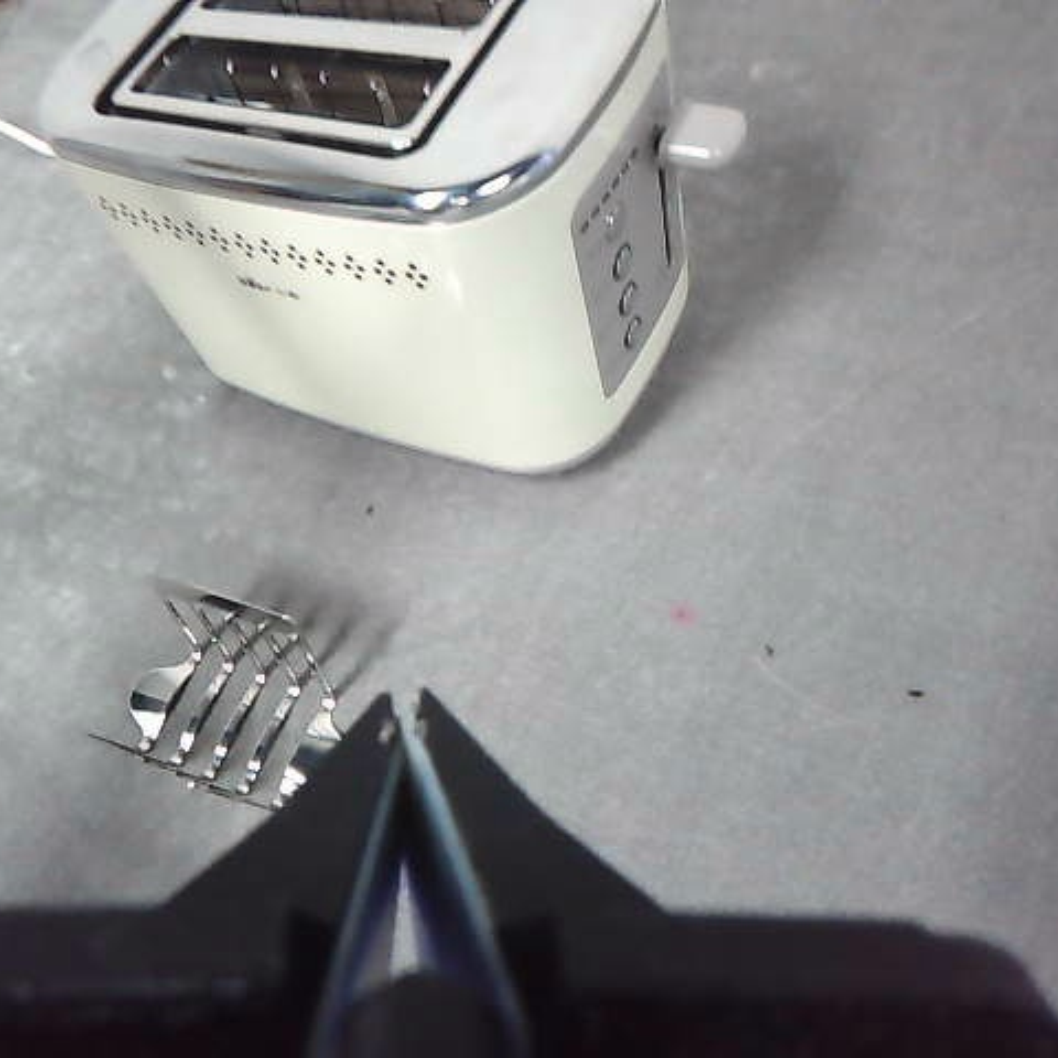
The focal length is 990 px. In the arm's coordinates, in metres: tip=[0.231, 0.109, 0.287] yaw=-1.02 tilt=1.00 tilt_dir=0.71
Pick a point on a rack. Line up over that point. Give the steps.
Rack: at (223, 695)
Spot straight below the gripper: below the picture
Offset right in the picture: about -0.152 m
Offset up in the picture: about 0.151 m
Picture right, in the arm's axes = (cos(yaw), sin(yaw)) = (cos(-1.02), sin(-1.02)) = (0.523, -0.852)
Picture up, in the arm's axes = (-sin(yaw), cos(yaw)) = (0.852, 0.523)
Move = offset right * picture right + offset up * picture up = -0.152 * (0.523, -0.852) + 0.151 * (0.852, 0.523) = (0.049, 0.208) m
Goal = tip + move = (0.231, 0.109) + (0.049, 0.208) = (0.280, 0.317) m
Length of the move = sqrt(0.049^2 + 0.208^2) = 0.214 m
Lined up already (within 0.02 m)? 0.214 >= 0.02, so no
